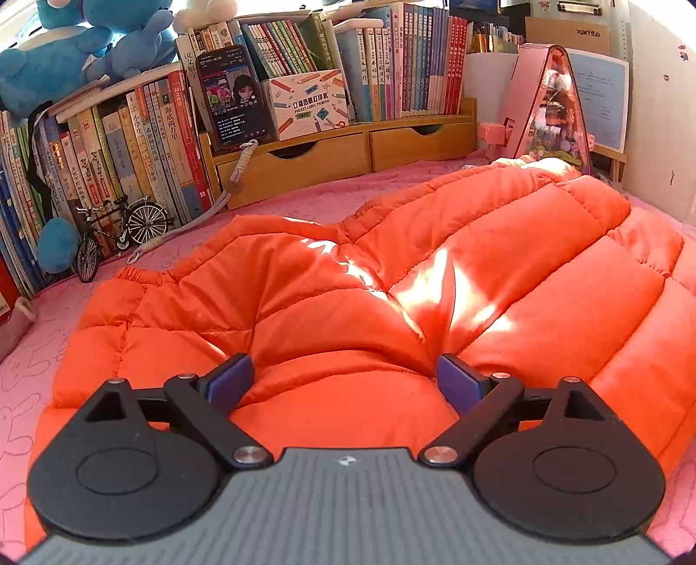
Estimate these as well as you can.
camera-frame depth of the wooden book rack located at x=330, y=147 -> The camera is 18.1in from the wooden book rack located at x=330, y=147.
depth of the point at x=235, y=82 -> The camera is 15.1in from the point at x=235, y=82.
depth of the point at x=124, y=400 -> The camera is 2.7in from the point at x=124, y=400.
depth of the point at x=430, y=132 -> The camera is 20.8in from the point at x=430, y=132.
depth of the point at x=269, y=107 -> The camera is 16.1in from the point at x=269, y=107.
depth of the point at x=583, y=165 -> The camera is 16.6in from the point at x=583, y=165.
